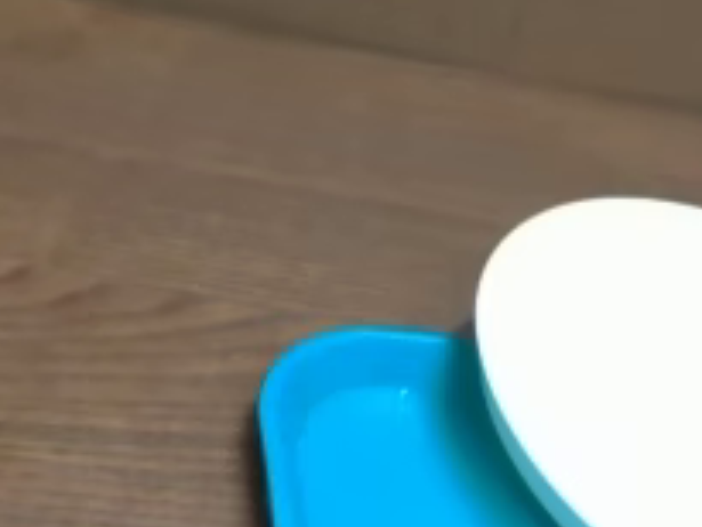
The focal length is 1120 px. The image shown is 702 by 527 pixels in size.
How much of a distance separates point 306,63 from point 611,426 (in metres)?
0.281

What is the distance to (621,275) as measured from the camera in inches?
16.45

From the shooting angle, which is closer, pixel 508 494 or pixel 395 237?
pixel 508 494

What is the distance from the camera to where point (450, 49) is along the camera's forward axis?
2.070 ft

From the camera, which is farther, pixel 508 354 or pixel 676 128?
pixel 676 128

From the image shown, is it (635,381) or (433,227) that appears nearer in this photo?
(635,381)

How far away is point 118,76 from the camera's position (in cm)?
52.3

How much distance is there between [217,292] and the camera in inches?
15.89

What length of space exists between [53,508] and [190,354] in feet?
0.270

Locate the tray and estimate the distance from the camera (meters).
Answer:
(354,470), 0.346 meters

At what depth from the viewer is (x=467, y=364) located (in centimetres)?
39.0

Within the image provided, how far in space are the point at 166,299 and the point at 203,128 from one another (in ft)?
0.432

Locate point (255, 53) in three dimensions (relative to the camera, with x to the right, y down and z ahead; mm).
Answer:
(-52, -112, 583)

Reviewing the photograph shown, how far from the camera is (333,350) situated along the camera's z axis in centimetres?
36.8

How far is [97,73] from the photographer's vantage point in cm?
51.8

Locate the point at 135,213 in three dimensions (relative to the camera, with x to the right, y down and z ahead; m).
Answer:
(-0.085, -0.020, 0.431)

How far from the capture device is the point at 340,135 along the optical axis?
1.737ft

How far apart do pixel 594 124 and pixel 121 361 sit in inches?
13.42
